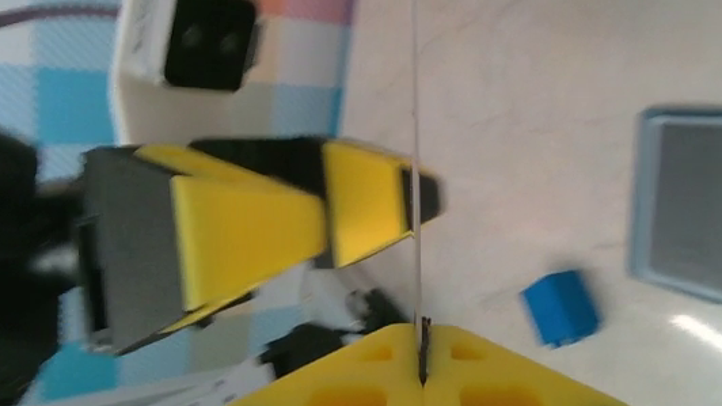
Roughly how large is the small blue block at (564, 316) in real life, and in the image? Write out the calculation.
Actual size: about 4.4 cm
Endpoints: (548, 276), (575, 341)
Size in pixels = sqrt((575 - 548)^2 + (341 - 276)^2) = 70 px
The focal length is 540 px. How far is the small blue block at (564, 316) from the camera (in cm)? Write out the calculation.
Distance from the camera = focal length * actual size / size in pixels = 540 * 4.4 / 70 = 33.9 cm
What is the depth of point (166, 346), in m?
0.739
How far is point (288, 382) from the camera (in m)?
0.070
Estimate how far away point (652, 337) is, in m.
0.322
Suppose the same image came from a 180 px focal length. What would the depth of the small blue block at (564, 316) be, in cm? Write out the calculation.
Distance from the camera = focal length * actual size / size in pixels = 180 * 4.4 / 70 = 11.3 cm
